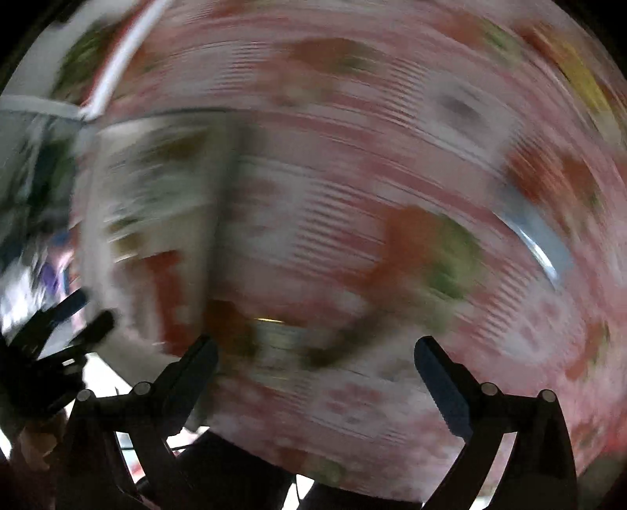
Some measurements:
I'd like the distance from the camera to point 239,272. Report lengths in millimetres. Tell me briefly. Answer: Somewhere near 166 mm.
Between point 224,339 and point 412,159, what's closest to the camera? Tell me briefly. Answer: Closer: point 412,159
distance from camera to point 339,79 in millimetres? Tell me briefly. Answer: Maybe 124 mm.
Based on this photo, what's the distance between point 361,62 and point 224,339 in millimetres? Tell me briefly. Answer: About 236 mm.
depth of point 477,323
Report lengths in millimetres. Tell me briefly. Answer: 133 mm.
Give the depth of point 361,62 relative to the camera. Report lengths in millimetres. Tell me briefly. Answer: About 118 mm.
Please report the distance between the lens and point 512,186. Report lengths in millimetres. Answer in a sentence. Answer: It's about 110 mm away.
